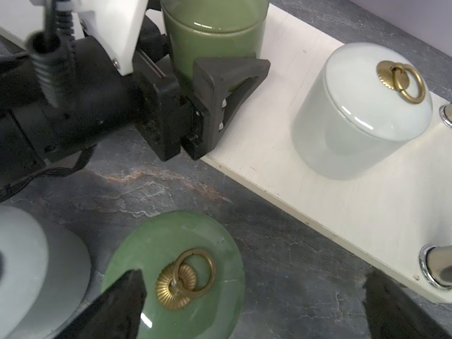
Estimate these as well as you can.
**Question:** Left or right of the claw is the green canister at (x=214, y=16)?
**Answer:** Left, as far as I can tell.

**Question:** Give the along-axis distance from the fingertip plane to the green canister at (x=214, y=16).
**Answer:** 0.106 m in the pointing direction.

